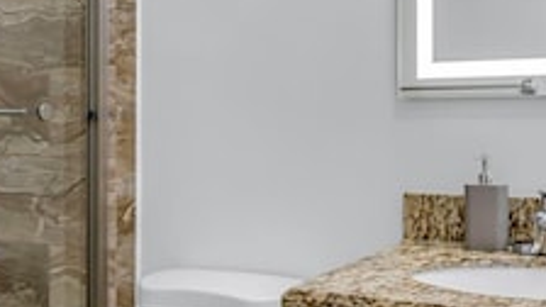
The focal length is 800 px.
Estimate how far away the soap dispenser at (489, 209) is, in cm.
159.1
